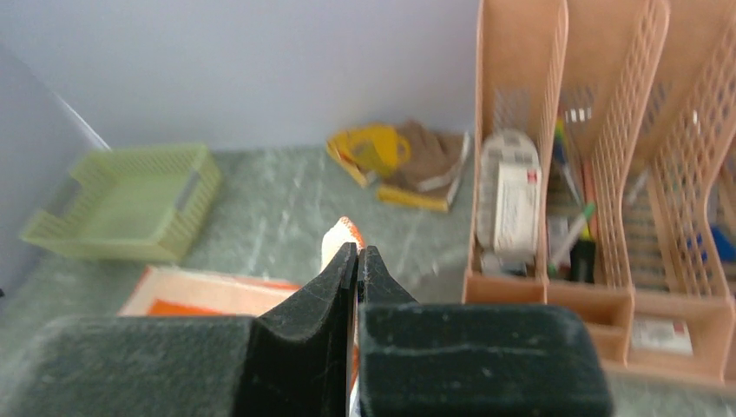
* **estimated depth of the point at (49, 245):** 65.1 cm
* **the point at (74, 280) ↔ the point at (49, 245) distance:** 7.3 cm
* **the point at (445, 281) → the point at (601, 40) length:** 34.0 cm
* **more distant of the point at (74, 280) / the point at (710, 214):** The point at (74, 280)
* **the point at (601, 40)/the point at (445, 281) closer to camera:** The point at (601, 40)
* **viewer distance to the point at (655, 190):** 51.6 cm
